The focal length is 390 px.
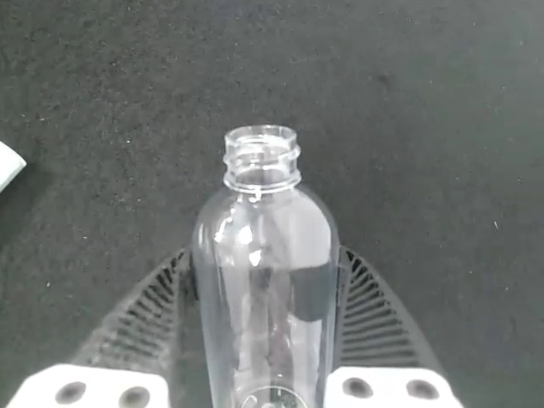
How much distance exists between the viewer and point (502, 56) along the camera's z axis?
0.768 feet

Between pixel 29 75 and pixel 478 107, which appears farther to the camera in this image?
pixel 478 107

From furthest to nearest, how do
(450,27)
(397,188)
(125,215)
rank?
(450,27) > (397,188) > (125,215)

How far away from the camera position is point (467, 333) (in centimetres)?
19.0

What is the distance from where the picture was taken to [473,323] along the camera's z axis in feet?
0.629

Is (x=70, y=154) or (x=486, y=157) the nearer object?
(x=70, y=154)

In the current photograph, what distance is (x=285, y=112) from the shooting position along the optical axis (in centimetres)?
20.4

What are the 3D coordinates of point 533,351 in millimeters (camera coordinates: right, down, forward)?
(128, 72, 193)

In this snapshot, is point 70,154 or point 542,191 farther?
point 542,191

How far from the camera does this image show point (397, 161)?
0.208 metres

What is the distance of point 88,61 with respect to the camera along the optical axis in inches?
7.54

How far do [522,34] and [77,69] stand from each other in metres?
0.257

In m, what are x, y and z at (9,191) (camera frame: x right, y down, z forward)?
(-0.115, -0.005, 0.171)

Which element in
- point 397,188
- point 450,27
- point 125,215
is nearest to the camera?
point 125,215

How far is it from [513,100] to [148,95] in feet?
0.669

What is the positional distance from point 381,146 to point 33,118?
0.562ft

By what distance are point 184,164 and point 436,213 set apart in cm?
13.0

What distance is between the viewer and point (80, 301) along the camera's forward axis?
0.163 meters

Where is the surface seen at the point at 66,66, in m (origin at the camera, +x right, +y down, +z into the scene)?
(-0.100, -0.067, 0.189)

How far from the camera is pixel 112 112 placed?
18.8cm

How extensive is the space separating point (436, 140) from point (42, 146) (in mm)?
198

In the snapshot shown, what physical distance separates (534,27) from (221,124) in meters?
0.209

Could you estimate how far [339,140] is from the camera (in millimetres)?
205
